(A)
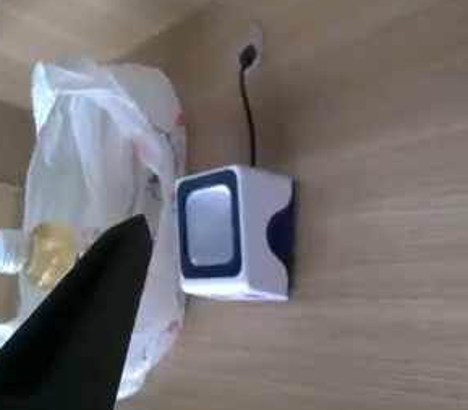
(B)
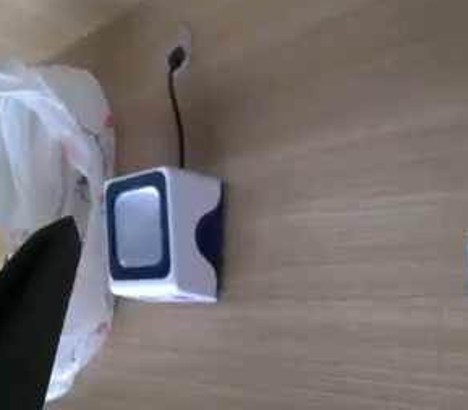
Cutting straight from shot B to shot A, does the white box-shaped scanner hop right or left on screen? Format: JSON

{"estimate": "right"}

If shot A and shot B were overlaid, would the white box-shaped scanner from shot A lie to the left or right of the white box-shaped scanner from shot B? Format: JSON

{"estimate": "right"}

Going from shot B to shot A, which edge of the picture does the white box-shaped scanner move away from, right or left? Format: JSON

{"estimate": "left"}

